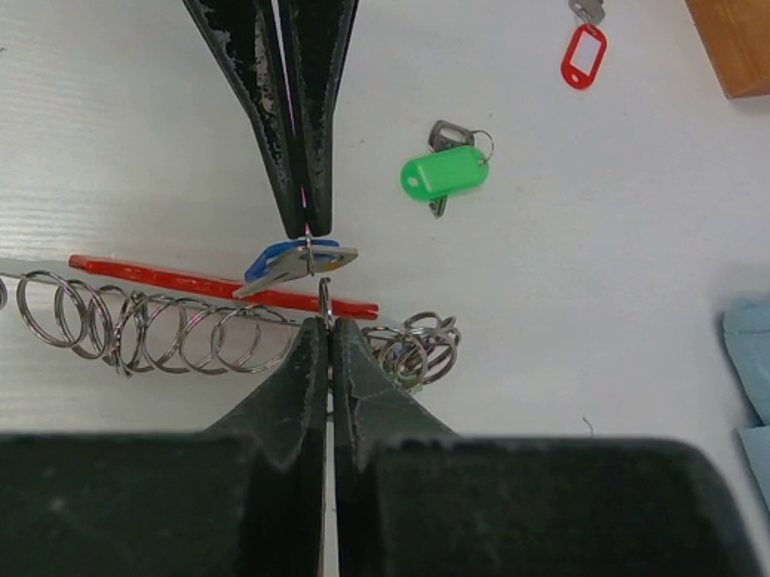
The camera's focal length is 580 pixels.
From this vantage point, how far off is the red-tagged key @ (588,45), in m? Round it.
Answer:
0.35 meters
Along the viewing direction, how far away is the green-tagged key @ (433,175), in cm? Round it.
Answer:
28 centimeters
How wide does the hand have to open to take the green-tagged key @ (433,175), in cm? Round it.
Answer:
2 centimeters
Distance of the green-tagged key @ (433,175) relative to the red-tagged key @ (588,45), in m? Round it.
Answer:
0.16 meters
